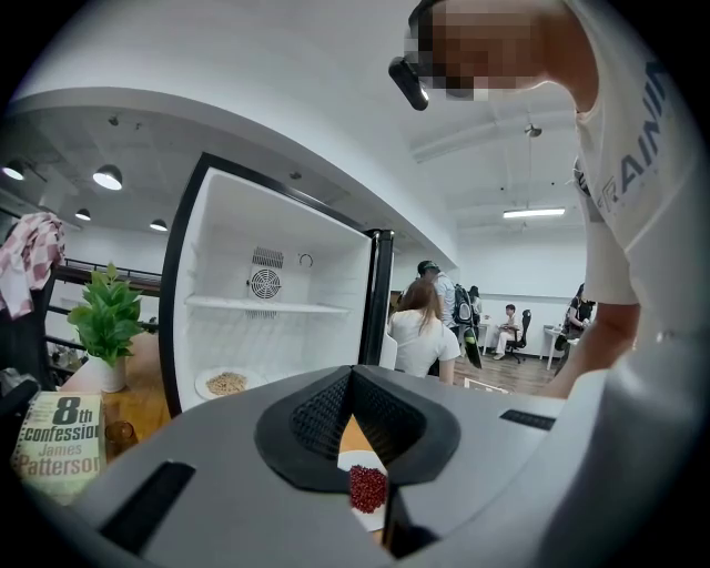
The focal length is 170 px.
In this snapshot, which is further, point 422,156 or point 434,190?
point 434,190

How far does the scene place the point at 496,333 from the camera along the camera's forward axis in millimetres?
3387

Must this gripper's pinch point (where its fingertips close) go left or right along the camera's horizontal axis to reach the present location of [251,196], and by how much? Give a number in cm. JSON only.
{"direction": "left", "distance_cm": 18.0}

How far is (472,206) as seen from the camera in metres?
3.26

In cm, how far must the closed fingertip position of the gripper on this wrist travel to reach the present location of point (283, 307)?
25.1

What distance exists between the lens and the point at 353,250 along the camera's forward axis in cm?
46.0

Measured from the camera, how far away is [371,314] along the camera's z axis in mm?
420

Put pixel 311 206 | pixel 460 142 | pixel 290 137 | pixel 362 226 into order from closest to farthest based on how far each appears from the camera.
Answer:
pixel 311 206 → pixel 362 226 → pixel 290 137 → pixel 460 142

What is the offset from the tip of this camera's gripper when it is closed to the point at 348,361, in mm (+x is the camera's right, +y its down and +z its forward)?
(-15, 158, 316)

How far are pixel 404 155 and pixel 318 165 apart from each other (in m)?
1.67

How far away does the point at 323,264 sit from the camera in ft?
1.76

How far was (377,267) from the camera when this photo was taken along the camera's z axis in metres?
0.42

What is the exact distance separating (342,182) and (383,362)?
1.65 metres

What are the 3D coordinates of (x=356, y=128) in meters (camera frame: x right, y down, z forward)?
(0.057, -1.744, 1.485)

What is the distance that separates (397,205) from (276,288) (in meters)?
2.02

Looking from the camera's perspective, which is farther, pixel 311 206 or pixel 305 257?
pixel 305 257

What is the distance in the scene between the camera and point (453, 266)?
418.9cm

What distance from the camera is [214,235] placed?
1.104 feet

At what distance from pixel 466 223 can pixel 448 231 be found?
102.3 centimetres

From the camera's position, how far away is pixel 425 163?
2433mm

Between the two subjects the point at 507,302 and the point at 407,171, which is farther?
the point at 507,302

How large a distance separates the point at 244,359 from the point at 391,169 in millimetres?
2435

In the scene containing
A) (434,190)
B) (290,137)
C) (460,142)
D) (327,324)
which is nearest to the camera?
(327,324)

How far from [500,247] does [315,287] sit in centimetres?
502.7

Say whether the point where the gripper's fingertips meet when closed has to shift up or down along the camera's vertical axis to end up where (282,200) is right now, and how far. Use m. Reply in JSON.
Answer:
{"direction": "up", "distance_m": 0.198}

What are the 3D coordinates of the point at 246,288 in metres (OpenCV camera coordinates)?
(-0.279, 0.016, 0.404)

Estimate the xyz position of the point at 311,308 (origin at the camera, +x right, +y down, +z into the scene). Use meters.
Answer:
(-0.091, 0.059, 0.367)
